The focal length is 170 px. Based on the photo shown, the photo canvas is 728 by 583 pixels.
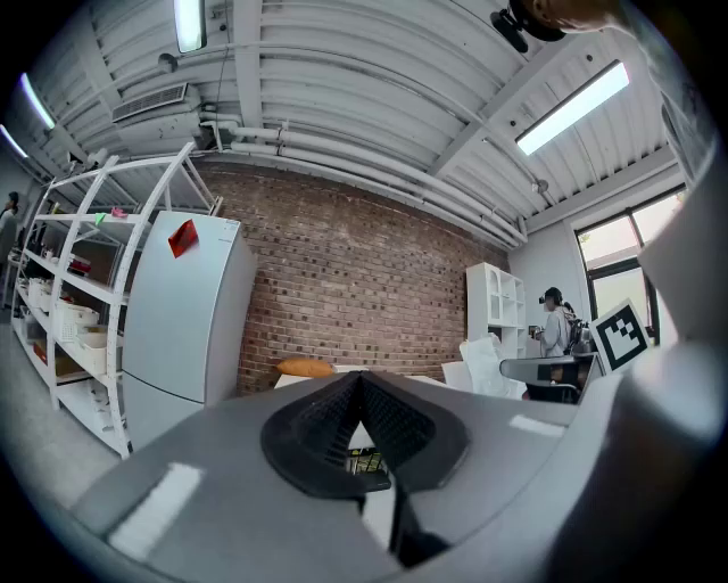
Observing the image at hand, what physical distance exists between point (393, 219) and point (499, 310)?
160.7cm

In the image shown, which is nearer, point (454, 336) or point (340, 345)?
point (340, 345)

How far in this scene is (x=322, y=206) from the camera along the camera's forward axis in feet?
5.069

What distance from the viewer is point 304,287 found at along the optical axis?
52.78 inches

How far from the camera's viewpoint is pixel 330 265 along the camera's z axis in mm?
1451

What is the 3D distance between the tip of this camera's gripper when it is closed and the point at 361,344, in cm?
135.6

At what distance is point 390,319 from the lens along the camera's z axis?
153.8cm

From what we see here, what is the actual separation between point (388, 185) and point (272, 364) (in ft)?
6.592

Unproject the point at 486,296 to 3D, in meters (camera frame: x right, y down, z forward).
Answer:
(1.350, 0.081, 1.628)

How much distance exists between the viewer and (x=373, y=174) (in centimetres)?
150.4

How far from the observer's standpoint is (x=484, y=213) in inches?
71.59

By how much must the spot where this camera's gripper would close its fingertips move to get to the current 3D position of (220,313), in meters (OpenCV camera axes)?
(-0.682, 0.063, 0.568)

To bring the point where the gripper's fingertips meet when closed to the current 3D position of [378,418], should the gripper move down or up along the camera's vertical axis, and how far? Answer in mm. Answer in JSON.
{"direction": "down", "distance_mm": 22}

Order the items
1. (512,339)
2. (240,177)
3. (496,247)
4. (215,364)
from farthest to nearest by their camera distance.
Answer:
(496,247), (512,339), (240,177), (215,364)

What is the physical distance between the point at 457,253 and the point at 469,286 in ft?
1.557

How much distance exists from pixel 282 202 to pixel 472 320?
233.3 centimetres

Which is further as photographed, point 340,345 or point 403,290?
point 403,290

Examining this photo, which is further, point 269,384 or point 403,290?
point 403,290

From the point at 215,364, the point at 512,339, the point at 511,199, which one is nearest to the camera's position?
the point at 215,364

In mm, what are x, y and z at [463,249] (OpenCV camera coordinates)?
(1390, -538, 2122)

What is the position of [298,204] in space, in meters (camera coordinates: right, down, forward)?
(-0.594, -0.798, 1.466)

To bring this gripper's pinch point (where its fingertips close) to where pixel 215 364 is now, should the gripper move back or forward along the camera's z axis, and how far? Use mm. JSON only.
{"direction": "forward", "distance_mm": 546}

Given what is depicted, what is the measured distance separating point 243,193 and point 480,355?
6.442ft

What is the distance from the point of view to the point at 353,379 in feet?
0.325

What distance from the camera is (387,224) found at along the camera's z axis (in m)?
1.753

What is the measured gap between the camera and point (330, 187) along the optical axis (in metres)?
1.624

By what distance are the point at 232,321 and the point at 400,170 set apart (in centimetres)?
182.7
